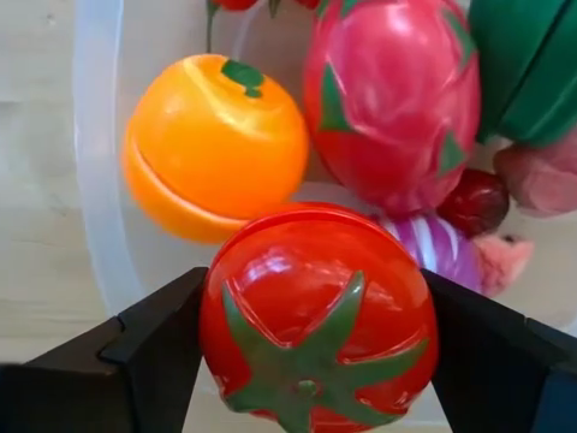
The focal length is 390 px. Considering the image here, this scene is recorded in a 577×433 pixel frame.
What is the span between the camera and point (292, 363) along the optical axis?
0.08 m

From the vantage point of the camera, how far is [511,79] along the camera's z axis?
3.98 inches

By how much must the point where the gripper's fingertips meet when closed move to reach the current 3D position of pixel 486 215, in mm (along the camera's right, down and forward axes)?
(58, -20, 22)

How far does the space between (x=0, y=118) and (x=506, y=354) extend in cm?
18.1

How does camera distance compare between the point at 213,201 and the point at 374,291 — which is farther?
the point at 213,201

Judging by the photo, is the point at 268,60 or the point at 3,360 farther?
the point at 3,360

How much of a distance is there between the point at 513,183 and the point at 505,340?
0.07 meters

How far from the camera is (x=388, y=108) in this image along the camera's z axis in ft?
0.31

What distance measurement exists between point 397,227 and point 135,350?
0.280 feet

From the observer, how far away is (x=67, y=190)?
0.16m

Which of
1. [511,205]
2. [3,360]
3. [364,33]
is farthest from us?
[3,360]

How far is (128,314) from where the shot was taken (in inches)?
2.85

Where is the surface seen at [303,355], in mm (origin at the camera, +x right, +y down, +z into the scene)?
(3, 27, 75)

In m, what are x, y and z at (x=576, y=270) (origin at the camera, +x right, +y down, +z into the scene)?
(0.122, 0.023, 0.166)

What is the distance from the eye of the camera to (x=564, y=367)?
0.189 ft

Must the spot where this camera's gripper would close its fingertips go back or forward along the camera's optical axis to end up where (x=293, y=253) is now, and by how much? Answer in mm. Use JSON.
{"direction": "back", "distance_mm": 32}

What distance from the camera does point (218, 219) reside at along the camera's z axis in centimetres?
10.8

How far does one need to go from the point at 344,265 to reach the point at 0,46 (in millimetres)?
149

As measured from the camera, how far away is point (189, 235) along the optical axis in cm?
11.4

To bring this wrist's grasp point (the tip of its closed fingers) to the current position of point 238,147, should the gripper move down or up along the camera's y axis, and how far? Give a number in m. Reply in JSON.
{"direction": "up", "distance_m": 0.038}

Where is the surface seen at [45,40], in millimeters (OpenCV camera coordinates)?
(-87, -63, 137)

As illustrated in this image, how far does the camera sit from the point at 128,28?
13.6cm

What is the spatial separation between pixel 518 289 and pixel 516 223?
0.105ft

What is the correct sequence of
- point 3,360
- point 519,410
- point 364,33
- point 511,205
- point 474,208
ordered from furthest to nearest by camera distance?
point 3,360 > point 511,205 > point 474,208 > point 364,33 > point 519,410

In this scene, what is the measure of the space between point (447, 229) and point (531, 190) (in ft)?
0.09

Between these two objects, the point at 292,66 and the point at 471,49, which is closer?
the point at 471,49

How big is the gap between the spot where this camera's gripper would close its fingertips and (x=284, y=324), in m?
0.04
